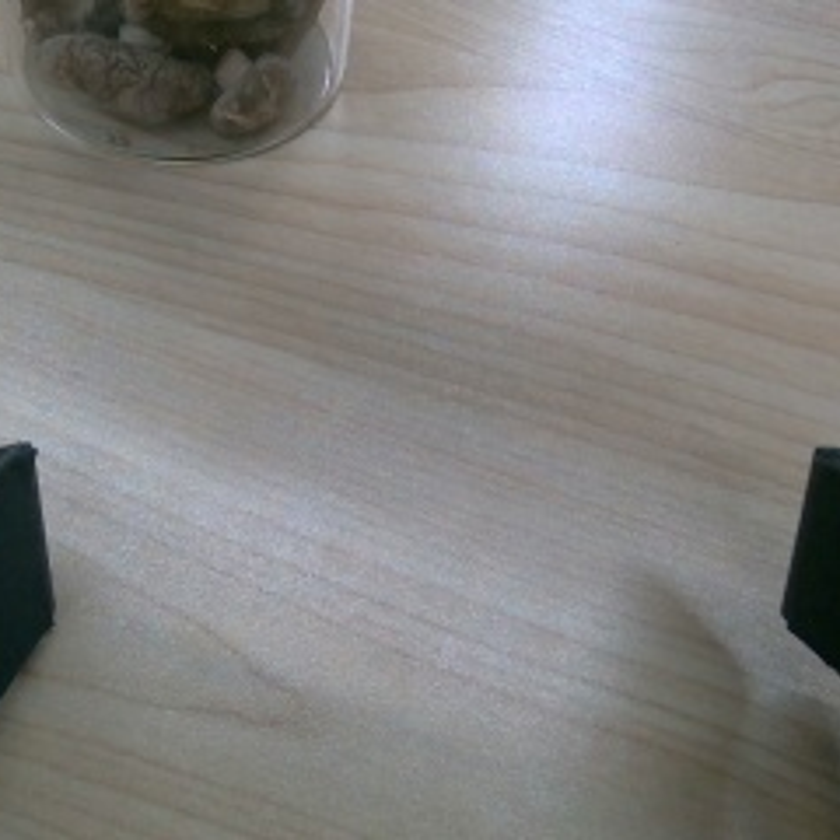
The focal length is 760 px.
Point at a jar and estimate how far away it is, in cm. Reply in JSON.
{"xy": [169, 78], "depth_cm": 12.3}
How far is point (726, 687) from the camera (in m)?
0.10
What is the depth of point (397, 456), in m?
0.11
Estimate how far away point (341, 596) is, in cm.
10.0
